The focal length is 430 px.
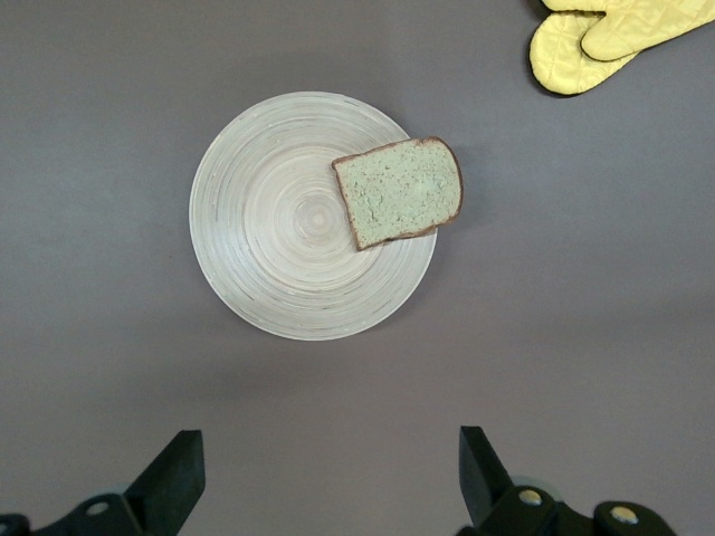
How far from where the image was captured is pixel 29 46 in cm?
54.1

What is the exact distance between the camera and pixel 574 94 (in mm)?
537

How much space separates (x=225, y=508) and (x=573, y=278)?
0.57 metres

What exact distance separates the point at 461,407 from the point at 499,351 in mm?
92

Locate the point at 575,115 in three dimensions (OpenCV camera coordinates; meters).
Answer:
(0.270, -0.198, 0.540)

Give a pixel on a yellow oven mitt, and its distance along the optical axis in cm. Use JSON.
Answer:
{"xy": [609, 32], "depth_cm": 50.5}

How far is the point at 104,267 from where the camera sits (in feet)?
1.88

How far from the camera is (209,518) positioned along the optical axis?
0.61 m

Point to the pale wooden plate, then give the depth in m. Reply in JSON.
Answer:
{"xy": [279, 235], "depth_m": 0.560}

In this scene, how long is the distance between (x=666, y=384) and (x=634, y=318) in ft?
0.34

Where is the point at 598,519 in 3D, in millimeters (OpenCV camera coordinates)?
(53, 55, 96)

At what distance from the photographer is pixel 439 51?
536 millimetres

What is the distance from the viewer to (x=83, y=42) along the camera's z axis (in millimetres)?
540

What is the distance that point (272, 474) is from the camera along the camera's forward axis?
23.72 inches

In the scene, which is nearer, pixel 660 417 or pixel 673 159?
pixel 673 159

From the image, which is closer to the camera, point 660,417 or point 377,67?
point 377,67

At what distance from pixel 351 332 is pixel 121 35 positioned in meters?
0.47

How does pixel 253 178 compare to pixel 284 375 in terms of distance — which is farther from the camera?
pixel 284 375

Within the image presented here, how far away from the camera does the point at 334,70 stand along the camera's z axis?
0.54 meters
